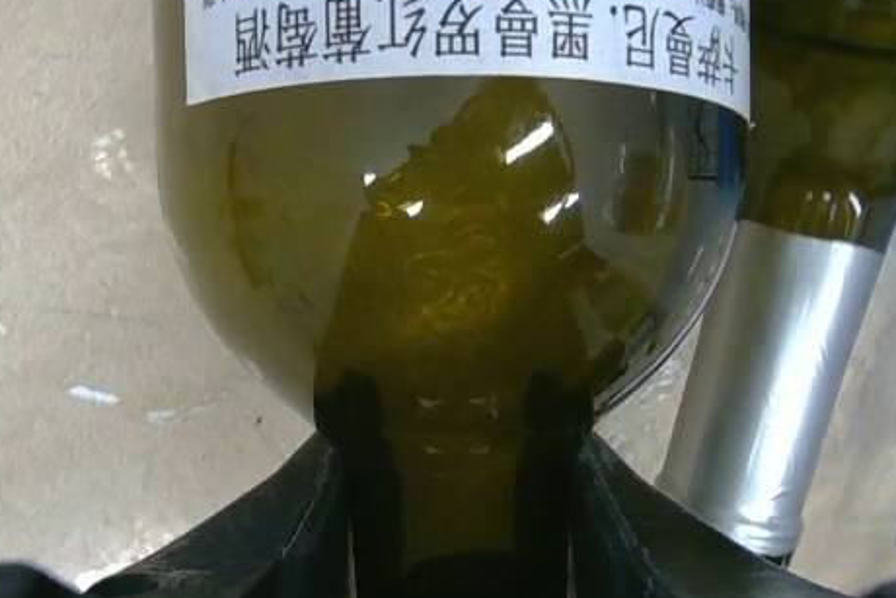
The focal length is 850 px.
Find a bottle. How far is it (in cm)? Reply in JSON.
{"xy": [450, 39], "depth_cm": 8.3}
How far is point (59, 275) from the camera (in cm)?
17.2
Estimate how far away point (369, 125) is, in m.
0.087
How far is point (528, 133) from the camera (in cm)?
8.7
